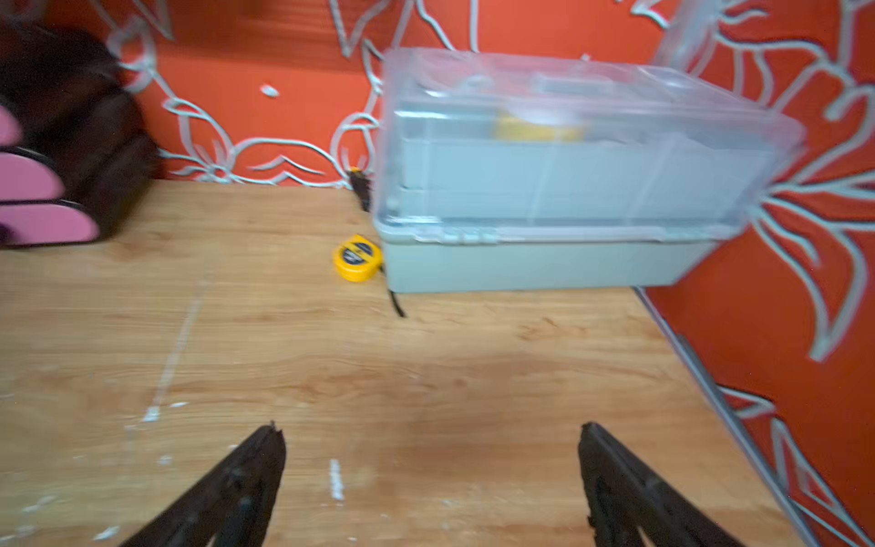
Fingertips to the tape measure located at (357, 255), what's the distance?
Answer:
Looks like 33.6 cm.
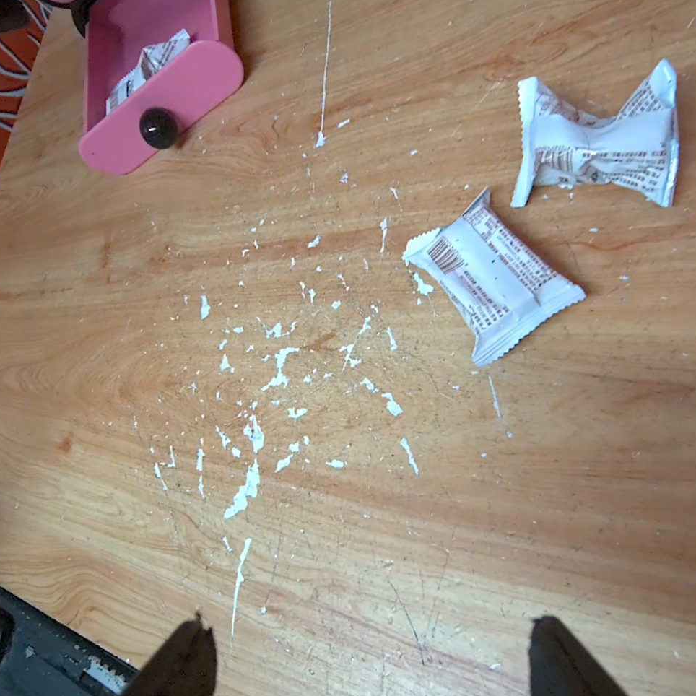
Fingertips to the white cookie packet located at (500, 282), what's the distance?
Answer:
Looks like 16.8 cm.
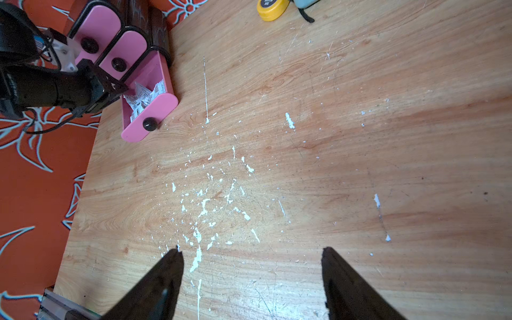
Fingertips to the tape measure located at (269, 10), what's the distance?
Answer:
Looks like 37.4 cm.
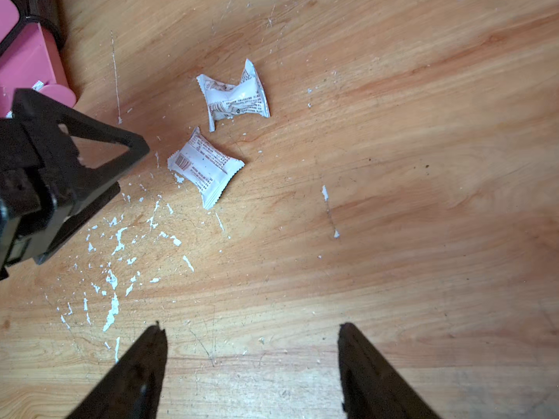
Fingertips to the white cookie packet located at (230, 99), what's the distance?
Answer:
Looks like 20.4 cm.
